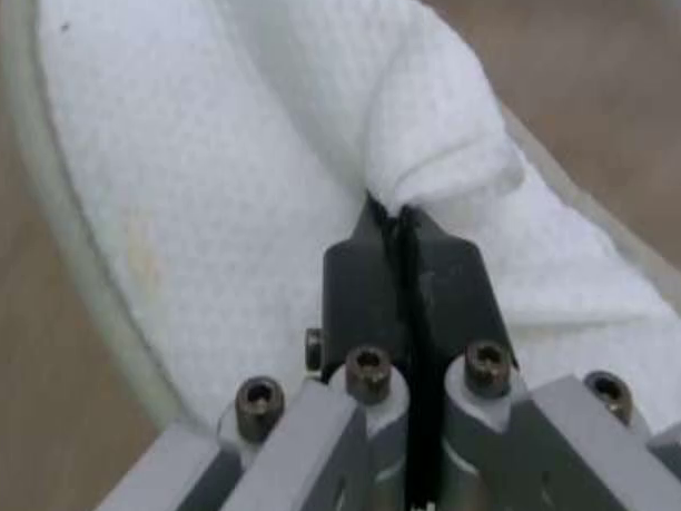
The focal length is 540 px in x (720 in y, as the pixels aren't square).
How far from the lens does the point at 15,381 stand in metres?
0.329

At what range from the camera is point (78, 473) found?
12.25 inches

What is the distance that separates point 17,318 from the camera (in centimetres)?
34.8

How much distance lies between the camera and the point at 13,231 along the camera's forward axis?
0.377 metres

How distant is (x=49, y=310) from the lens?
0.357 m

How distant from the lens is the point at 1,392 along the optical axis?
32.3 cm
